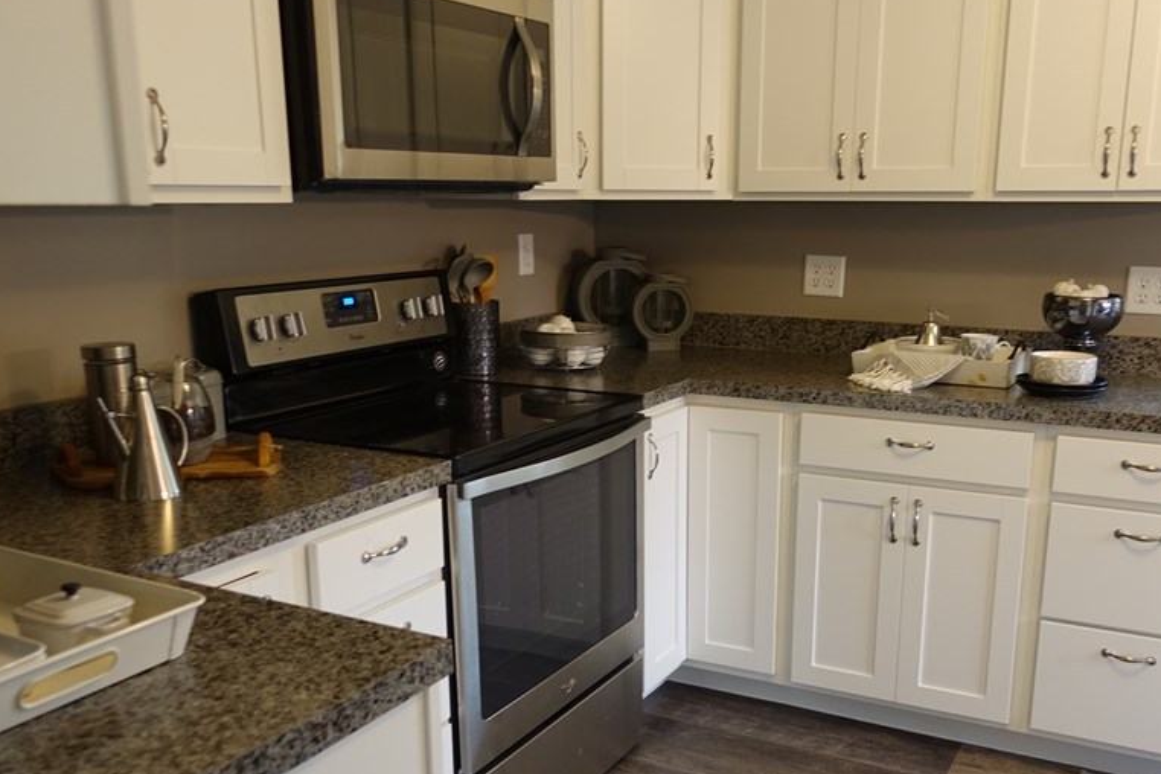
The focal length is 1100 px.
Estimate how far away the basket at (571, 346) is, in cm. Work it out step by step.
Edges: (519, 350), (613, 342)
True size parallel to the image plane ~ 26.9 cm
Size in the image = sqrt((613 - 519)**2 + (350 - 342)**2) = 94 px
Distance from the camera = focal length * true size / size in the image = 1100 * 26.9 / 94 = 314.8 cm
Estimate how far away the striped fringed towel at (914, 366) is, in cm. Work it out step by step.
Edges: (852, 354), (958, 367)
True size parallel to the image plane ~ 27.3 cm
Size in the image = sqrt((958 - 852)**2 + (367 - 354)**2) = 107 px
Distance from the camera = focal length * true size / size in the image = 1100 * 27.3 / 107 = 280.7 cm
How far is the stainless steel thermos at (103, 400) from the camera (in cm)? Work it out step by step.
Edges: (105, 341), (116, 467)
True size parallel to the image plane ~ 21.7 cm
Size in the image = sqrt((116 - 105)**2 + (467 - 341)**2) = 126 px
Distance from the camera = focal length * true size / size in the image = 1100 * 21.7 / 126 = 189.4 cm
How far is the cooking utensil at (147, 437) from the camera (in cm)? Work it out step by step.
Edges: (134, 374), (165, 502)
True size parallel to the image plane ~ 21.0 cm
Size in the image = sqrt((165 - 134)**2 + (502 - 374)**2) = 132 px
Distance from the camera = focal length * true size / size in the image = 1100 * 21.0 / 132 = 175.0 cm
